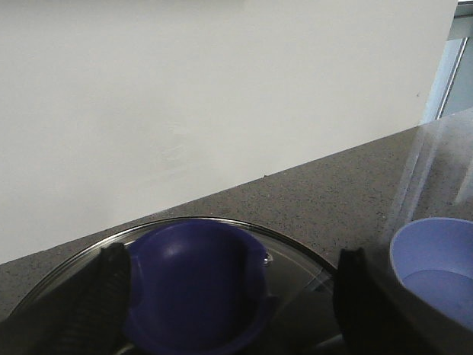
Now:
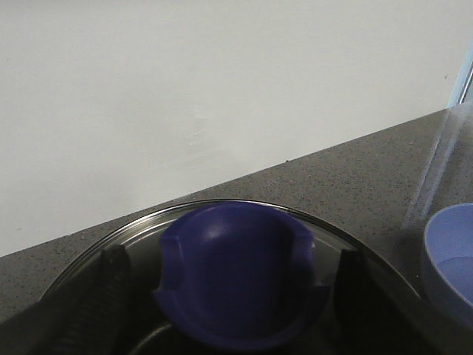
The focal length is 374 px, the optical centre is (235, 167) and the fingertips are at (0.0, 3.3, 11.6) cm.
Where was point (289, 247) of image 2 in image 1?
[243, 262]
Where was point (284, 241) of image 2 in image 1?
[239, 257]
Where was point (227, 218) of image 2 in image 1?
[186, 236]
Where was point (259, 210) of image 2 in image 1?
[217, 227]
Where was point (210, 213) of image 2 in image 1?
[170, 232]
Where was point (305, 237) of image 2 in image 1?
[258, 252]
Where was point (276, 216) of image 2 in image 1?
[233, 233]
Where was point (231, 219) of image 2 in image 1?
[190, 236]
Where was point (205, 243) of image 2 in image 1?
[164, 261]
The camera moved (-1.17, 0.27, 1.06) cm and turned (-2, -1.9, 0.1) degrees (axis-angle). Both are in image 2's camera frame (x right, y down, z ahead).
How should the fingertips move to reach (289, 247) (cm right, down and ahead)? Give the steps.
Same point in image 1: (243, 262)
Lens distortion: small
Without the rotation = (243, 262) rotated by (2, 1.9, -0.1) degrees = (255, 248)
Shift in x = 255 - 289 = -34 px
Pixels from centre = 255 - 235 = 20 px
Depth = (focal length * move right - pixels from centre * move ahead) / shift = (374 * (-1.17) - 20 * 1.06) / (-34) = (-437.58 - 21.2) / (-34) = -458.78 / (-34) = 13.5 cm
Right of the camera = (x - centre x) * depth / focal length = (289 - 235) * 13.5 / 374 = 1.9 cm
Down from the camera = (y - centre y) * depth / focal length = (247 - 167) * 13.5 / 374 = 2.9 cm
Offset = (right, down, depth) - fingertips = (1.9, 2.9, 13.5) - (0.0, 3.3, 11.6) = (1.9, -0.4, 1.9) cm
Between the fingers? no
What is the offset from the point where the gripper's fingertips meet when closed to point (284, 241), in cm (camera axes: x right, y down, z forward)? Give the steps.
Same point in image 1: (239, 257)
Lens distortion: small
Without the rotation = (239, 257) rotated by (2, 1.9, -0.1) degrees = (251, 243)
Shift in x = 251 - 284 = -33 px
Pixels from centre = 251 - 235 = 16 px
Depth = (focal length * move right - pixels from centre * move ahead) / shift = (374 * (-1.17) - 16 * 1.06) / (-33) = (-437.58 - 16.96) / (-33) = -454.54 / (-33) = 13.8 cm
Right of the camera = (x - centre x) * depth / focal length = (284 - 235) * 13.8 / 374 = 1.8 cm
Down from the camera = (y - centre y) * depth / focal length = (241 - 167) * 13.8 / 374 = 2.7 cm
Offset = (right, down, depth) - fingertips = (1.8, 2.7, 13.8) - (0.0, 3.3, 11.6) = (1.8, -0.6, 2.2) cm
Between the fingers? no
